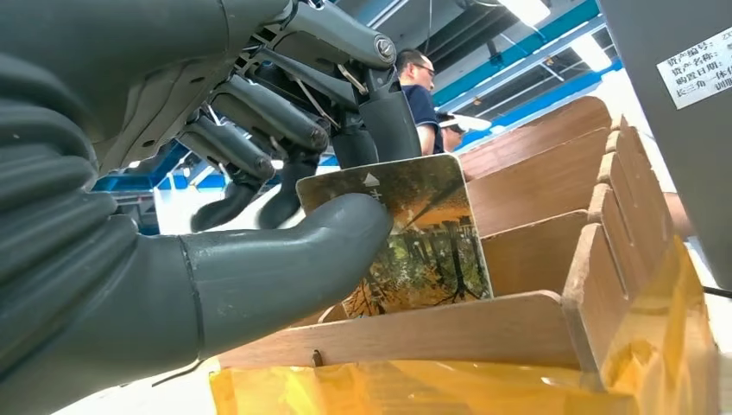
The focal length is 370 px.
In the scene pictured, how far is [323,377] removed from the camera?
135 mm

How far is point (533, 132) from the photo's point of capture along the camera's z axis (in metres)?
0.216

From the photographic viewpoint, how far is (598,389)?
0.074 metres

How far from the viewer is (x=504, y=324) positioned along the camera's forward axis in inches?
3.37

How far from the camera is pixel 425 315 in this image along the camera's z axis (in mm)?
101

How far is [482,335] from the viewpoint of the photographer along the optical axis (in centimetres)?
9.0

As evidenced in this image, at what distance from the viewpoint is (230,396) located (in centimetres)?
19.0
